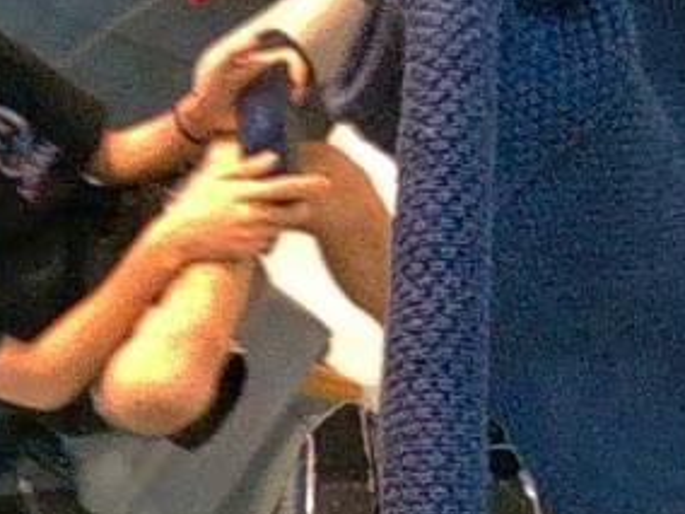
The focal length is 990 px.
Q: Need the closer of the spot at pixel (66, 377) and the spot at pixel (657, 474) to the camera. Tell me briefly.
A: the spot at pixel (657, 474)
Q: which of the spot at pixel (534, 49) and the spot at pixel (177, 380) does the camera see from farther away
Answer in a sentence.
A: The spot at pixel (177, 380) lies farther out.
Q: Check whether the distance from the camera to the spot at pixel (447, 331) is below 100 mm.
A: yes
Q: How far back from the lens is the spot at pixel (32, 264), in millimeters? Tell me briefly.
A: Estimated at 1053 mm.
